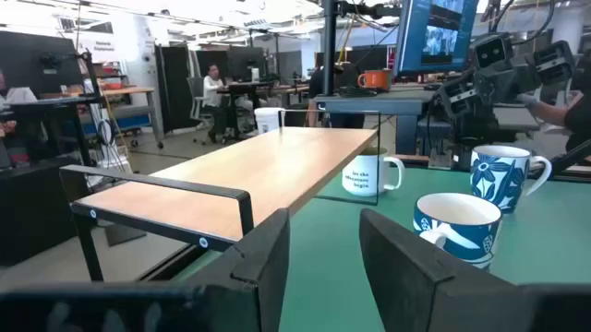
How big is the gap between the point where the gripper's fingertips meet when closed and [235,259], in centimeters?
4.9

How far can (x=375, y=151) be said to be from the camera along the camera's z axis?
53.3 cm

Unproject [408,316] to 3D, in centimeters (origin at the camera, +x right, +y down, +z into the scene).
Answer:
(2.6, 3.4, 6.9)

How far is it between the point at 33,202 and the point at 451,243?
2248 millimetres

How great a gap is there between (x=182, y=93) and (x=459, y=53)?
142.51 inches

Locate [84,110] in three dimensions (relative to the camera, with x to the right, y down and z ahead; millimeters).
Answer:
(-1705, -473, 2363)

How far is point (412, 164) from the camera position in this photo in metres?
0.770

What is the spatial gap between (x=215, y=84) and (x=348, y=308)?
158.94 inches

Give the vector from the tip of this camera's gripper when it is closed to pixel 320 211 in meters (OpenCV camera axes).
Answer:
(0.032, 0.060, 0.449)

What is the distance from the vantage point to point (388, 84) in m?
1.351

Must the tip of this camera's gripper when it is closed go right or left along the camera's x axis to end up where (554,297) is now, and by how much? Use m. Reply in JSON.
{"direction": "right", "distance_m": 0.020}

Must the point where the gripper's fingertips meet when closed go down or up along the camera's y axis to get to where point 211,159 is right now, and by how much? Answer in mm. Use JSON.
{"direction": "up", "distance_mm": 33}

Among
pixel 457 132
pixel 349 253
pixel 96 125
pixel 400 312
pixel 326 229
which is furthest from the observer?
pixel 96 125

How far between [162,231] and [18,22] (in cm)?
431.2

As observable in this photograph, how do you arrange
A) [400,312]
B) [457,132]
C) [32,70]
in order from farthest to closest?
1. [32,70]
2. [457,132]
3. [400,312]

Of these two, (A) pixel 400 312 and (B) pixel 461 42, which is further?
(B) pixel 461 42

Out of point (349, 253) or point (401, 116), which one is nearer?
point (349, 253)

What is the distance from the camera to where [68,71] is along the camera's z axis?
1971 mm

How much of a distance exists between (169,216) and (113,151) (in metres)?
2.671

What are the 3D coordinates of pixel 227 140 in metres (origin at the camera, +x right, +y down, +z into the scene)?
(-0.938, -0.383, 3.986)

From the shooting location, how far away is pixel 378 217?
9.6 cm

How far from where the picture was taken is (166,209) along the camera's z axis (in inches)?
9.57

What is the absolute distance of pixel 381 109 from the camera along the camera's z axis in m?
1.115

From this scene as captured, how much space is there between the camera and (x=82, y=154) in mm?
2109

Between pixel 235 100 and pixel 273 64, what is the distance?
2.939 ft

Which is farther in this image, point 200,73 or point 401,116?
point 200,73

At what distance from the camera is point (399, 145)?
1151 millimetres
